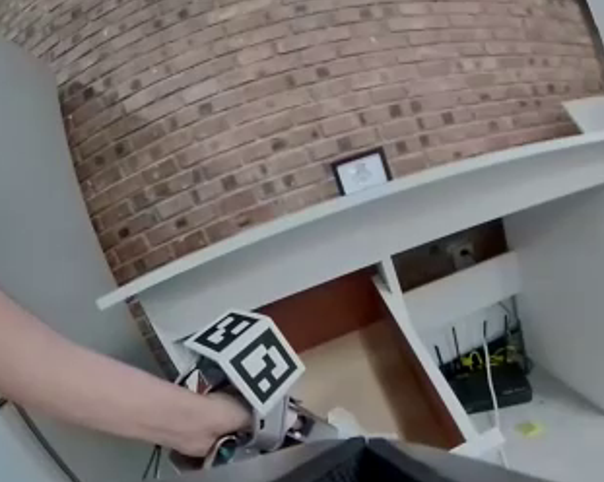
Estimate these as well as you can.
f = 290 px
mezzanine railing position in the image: not visible
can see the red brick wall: yep
